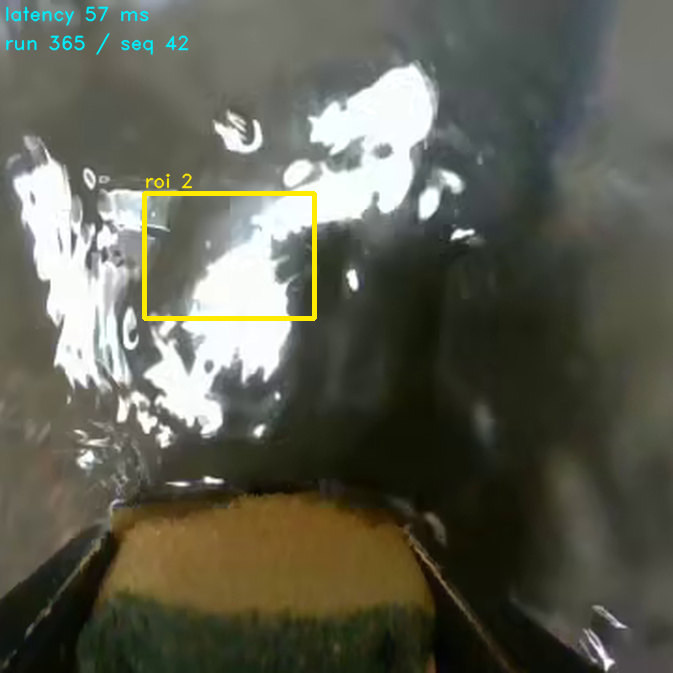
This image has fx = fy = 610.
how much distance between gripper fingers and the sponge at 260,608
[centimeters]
2.0 centimeters
